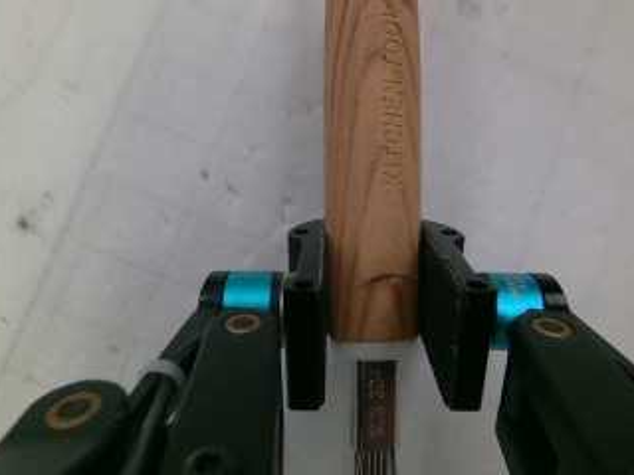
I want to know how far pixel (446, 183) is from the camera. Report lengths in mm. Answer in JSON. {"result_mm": 125}
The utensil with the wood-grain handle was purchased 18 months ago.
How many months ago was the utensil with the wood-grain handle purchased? It was purchased 18 months ago.
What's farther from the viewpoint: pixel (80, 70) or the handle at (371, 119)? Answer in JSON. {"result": "pixel (80, 70)"}
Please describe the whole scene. A black two-fingered gripper with bright blue cylindrical parts reaches in from the bottom of the view. Between its jaws is a brown wood-grain handle joined to a metal piece. The background is a pale, greyish-white surface with faint lines and scattered dark marks.
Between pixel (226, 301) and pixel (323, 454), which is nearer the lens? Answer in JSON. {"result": "pixel (226, 301)"}
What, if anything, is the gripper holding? The gripper is holding the wooden handle of a kitchen tool.
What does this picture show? The picture shows a black robotic gripper with blue accents holding a kitchen utensil by its wooden handle above a pale surface.
